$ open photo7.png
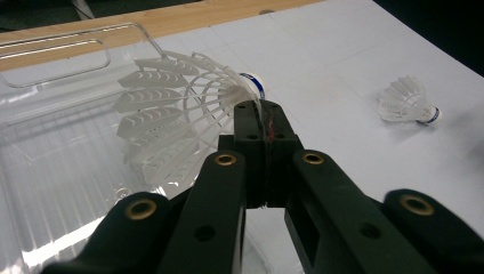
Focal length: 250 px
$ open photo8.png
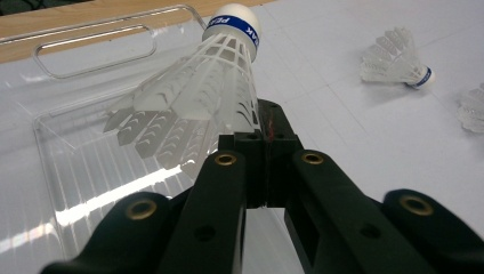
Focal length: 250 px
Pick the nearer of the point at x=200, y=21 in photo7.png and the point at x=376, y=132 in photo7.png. Pretty sure it's the point at x=376, y=132 in photo7.png.
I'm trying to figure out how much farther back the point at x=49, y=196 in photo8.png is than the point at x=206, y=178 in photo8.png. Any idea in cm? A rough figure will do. It's 12 centimetres farther away.
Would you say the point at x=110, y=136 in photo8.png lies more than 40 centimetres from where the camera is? nope
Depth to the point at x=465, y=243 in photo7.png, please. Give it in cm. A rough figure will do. Looks like 5 centimetres.
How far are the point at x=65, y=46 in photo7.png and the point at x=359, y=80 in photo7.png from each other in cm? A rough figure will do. roughly 41 centimetres
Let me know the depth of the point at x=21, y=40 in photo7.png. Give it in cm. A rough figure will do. 32 centimetres.
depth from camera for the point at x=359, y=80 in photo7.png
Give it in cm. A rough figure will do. The camera is 38 centimetres from the point at x=359, y=80 in photo7.png.
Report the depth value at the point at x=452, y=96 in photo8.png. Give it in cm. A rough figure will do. Somewhere near 31 centimetres.
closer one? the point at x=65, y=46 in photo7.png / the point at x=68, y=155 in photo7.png The point at x=68, y=155 in photo7.png is closer.
